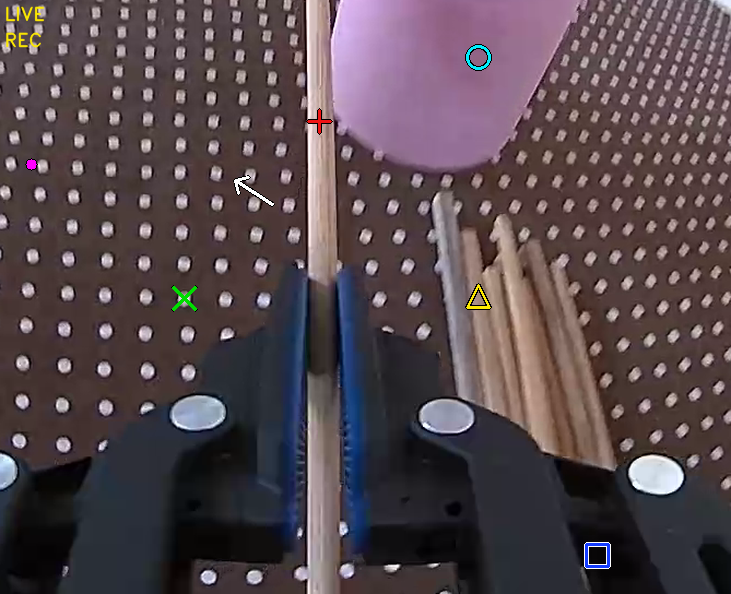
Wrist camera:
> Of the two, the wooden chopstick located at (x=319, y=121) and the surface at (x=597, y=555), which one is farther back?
The wooden chopstick located at (x=319, y=121).
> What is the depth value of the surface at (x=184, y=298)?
7.9 inches, roughly.
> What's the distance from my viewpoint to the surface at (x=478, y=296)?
Estimated at 8.6 inches.
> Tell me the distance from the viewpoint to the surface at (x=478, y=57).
It's about 7.7 inches away.
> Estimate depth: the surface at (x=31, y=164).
It's about 8.1 inches away.
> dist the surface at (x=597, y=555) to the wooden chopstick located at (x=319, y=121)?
4.1 inches or so.
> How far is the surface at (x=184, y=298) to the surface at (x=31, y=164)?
About 2.8 inches apart.
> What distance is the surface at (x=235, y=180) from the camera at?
8.8 inches, roughly.
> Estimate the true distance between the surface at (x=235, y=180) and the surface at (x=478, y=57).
About 3.6 inches, straight-line.
